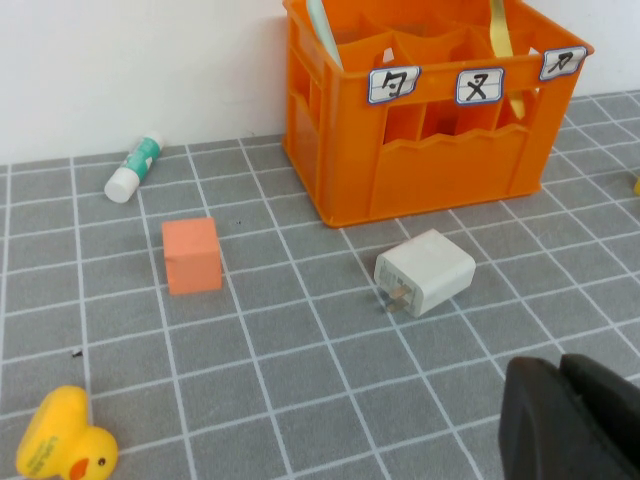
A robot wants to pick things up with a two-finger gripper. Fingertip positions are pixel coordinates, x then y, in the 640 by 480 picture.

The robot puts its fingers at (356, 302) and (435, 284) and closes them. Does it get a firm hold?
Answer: No

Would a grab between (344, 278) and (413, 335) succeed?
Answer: No

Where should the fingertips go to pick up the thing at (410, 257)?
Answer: [[385, 310], [475, 273]]

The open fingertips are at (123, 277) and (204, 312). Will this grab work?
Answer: No

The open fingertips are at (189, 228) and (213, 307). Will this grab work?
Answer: Yes

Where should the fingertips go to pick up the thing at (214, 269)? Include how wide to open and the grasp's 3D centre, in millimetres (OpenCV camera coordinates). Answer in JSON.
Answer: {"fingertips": [[150, 271], [233, 262]], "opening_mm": 59, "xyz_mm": [-89, 13, 436]}

